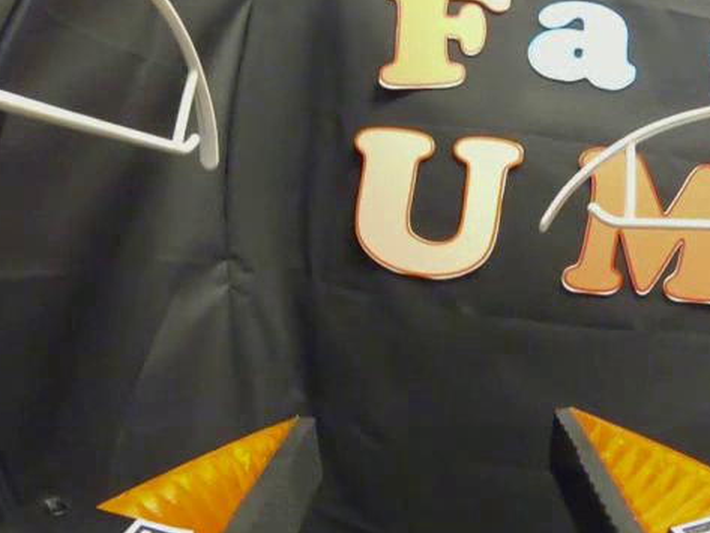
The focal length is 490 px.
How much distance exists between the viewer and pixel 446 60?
2.930 feet

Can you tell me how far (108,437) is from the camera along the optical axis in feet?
2.428

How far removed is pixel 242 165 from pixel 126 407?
0.599 meters

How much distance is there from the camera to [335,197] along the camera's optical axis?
3.226ft

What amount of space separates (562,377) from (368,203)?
0.542 m

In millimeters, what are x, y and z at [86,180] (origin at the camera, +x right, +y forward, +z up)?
(-423, 654, 132)

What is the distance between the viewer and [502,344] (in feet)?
2.843

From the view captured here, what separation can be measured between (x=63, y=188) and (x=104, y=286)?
0.200m

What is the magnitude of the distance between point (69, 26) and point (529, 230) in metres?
0.881

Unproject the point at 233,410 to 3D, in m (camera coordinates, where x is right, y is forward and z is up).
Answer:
(-0.263, 0.958, -0.348)

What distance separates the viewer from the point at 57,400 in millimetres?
637

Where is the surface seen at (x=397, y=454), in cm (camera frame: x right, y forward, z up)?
(7.3, 93.7, -44.9)

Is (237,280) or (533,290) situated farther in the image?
(237,280)

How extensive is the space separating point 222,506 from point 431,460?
36.14 inches

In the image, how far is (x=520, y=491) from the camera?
85.7cm

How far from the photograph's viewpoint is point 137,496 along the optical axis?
0.323ft

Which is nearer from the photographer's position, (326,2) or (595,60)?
(595,60)

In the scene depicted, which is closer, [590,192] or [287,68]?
[590,192]

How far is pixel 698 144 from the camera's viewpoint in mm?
766

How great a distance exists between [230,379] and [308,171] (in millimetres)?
522

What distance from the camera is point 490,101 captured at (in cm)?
87.6
